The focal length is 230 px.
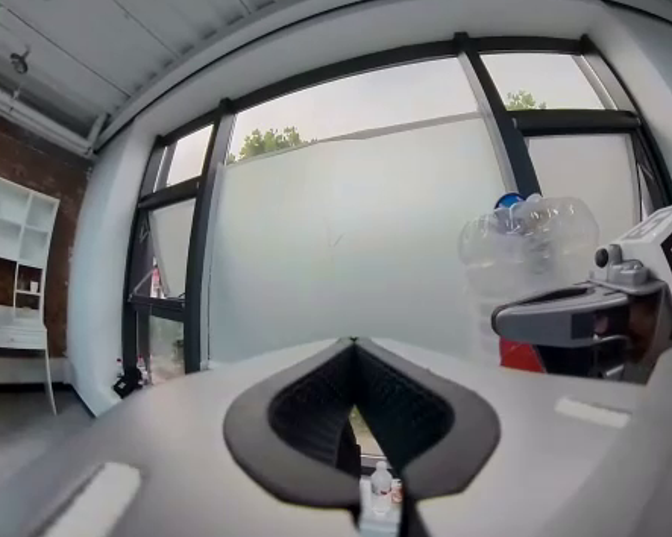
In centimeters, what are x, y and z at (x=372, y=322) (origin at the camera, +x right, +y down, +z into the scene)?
(15.4, 23.5, 98.3)

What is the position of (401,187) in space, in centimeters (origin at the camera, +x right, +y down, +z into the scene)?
(30.0, -37.1, 97.4)

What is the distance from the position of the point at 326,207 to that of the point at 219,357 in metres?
1.063

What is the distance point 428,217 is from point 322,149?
68.6cm

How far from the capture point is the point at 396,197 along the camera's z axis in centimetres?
97.9

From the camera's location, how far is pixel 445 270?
888 millimetres

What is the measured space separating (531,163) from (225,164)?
1780 mm

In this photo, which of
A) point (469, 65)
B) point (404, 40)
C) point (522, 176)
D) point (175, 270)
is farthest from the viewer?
point (175, 270)

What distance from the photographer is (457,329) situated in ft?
2.812

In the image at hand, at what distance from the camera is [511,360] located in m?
0.271

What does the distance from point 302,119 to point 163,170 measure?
151.2 cm

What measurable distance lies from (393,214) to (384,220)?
50mm

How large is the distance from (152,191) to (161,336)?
4.082 feet

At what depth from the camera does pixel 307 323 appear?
1.092 m

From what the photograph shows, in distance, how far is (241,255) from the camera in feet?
4.142

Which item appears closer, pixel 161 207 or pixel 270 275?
pixel 270 275

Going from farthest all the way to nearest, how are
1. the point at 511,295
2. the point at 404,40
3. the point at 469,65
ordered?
the point at 404,40 → the point at 469,65 → the point at 511,295

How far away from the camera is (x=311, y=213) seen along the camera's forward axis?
3.695ft

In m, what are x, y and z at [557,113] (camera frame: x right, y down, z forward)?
(1.078, -0.715, 0.647)

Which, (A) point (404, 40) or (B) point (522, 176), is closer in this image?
(B) point (522, 176)

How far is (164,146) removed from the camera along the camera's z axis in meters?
1.769

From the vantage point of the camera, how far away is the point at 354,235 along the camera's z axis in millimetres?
1037

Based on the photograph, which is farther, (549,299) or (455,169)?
(455,169)
